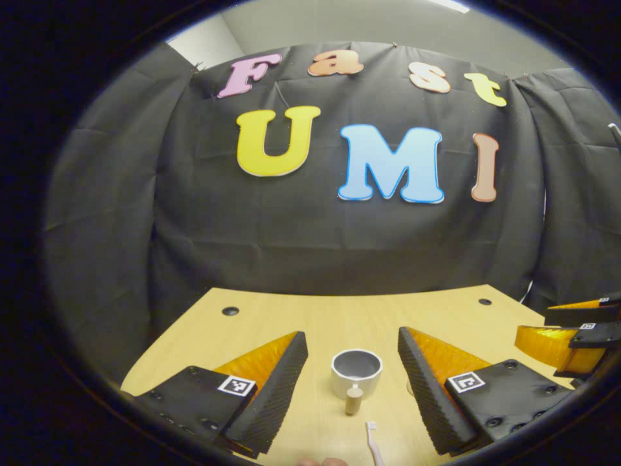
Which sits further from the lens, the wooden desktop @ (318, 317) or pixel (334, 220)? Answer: pixel (334, 220)
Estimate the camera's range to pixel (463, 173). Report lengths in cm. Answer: 60.1
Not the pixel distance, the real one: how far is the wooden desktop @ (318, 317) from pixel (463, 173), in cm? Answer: 79.7
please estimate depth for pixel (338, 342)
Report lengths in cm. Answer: 49.0
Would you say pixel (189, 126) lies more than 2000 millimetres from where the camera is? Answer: No
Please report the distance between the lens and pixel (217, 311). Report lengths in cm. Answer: 64.3
